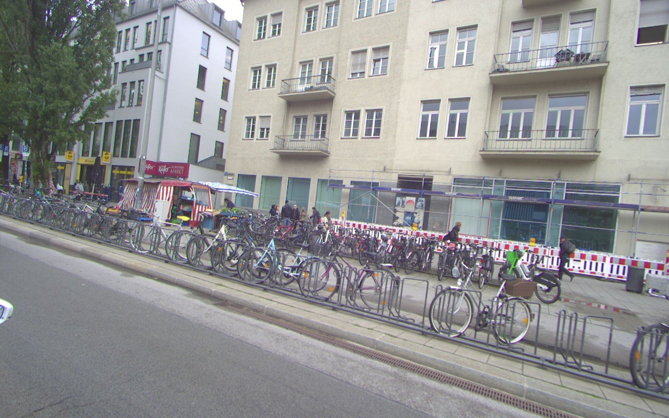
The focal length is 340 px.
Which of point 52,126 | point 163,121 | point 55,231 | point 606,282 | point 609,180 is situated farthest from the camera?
point 163,121

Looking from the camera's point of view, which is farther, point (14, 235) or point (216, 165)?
point (216, 165)

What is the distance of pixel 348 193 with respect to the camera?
22.6 metres

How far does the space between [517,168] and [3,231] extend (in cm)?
2048

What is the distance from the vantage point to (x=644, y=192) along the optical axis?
1506 centimetres

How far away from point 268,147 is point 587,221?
2045 cm

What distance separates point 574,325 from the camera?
6.39 m

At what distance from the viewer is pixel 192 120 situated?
117 ft

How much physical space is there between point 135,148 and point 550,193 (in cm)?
3683

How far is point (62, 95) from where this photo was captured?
21398mm

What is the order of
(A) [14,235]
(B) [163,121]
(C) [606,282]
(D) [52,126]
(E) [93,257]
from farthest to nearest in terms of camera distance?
(B) [163,121]
(D) [52,126]
(C) [606,282]
(A) [14,235]
(E) [93,257]

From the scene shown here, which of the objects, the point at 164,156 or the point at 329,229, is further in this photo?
the point at 164,156

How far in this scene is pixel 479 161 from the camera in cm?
1855

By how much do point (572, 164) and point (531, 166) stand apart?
172cm

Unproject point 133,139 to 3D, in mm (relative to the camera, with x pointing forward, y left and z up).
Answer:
(32747, 19312, 7266)

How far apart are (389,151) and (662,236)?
13.4 m

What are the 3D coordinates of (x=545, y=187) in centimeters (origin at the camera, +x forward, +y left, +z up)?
(1605, -977, 136)

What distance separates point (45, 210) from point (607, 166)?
22451 millimetres

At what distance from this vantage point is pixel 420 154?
2029 centimetres

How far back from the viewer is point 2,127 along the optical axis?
896 inches

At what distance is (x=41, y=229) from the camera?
997 cm

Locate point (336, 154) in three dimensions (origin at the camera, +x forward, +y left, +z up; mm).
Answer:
(23211, -8, 4131)

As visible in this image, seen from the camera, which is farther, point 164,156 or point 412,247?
point 164,156
